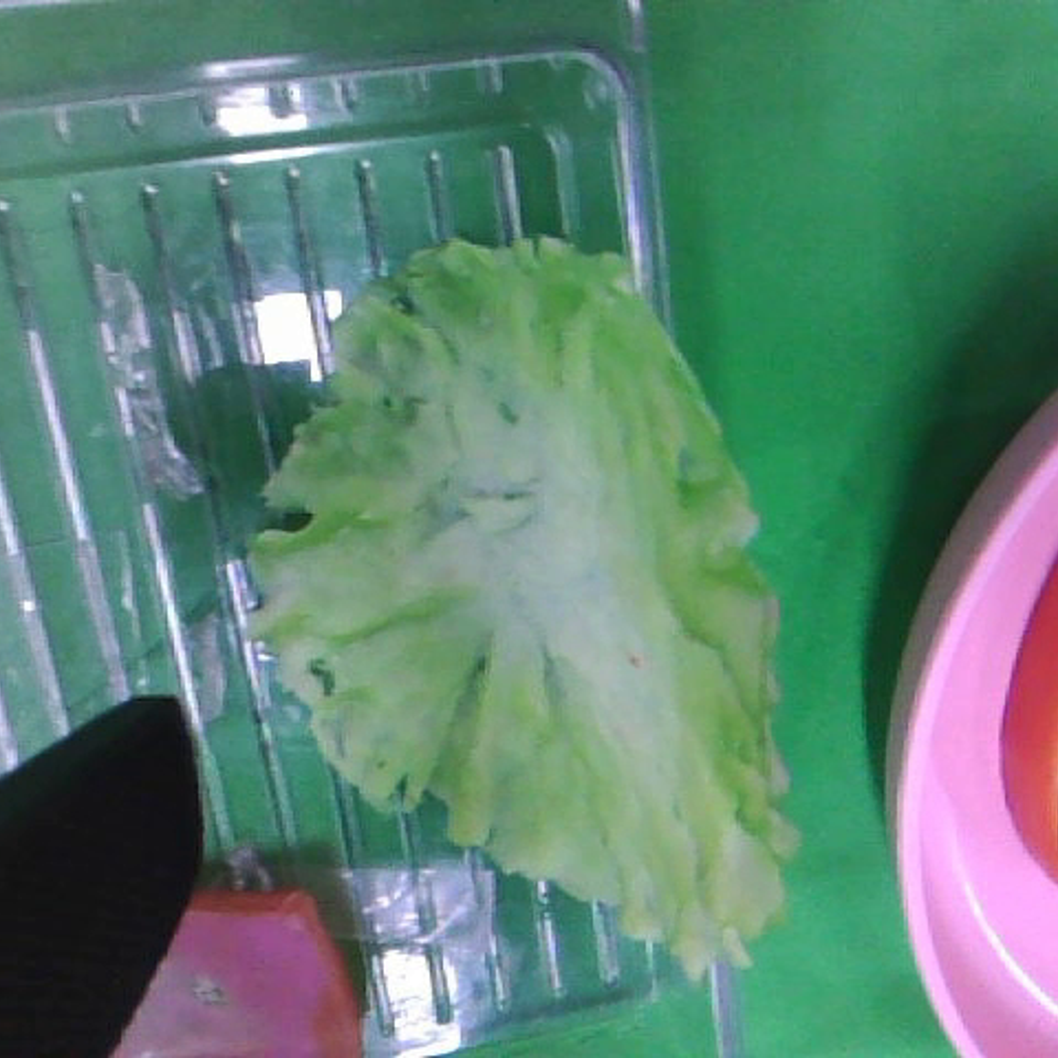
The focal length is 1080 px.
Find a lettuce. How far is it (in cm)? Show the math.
Pixel: (519, 611)
Endpoints: (481, 247), (535, 875)
Size in the image = √((535 − 481)² + (875 − 247)²) = 630 px
Actual size ≈ 10.9 cm
Distance from the camera = focal length × actual size / size in the image = 1080 × 10.9 / 630 = 18.7 cm
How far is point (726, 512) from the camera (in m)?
0.126
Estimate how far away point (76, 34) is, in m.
0.165
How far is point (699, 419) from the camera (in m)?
0.129
